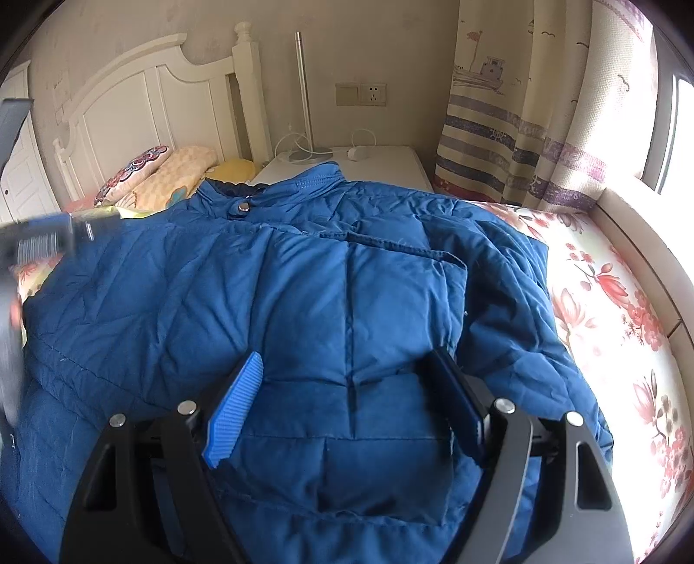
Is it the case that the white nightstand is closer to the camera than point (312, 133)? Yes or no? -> Yes
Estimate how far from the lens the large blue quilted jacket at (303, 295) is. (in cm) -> It's roughly 12.8 cm from the lens.
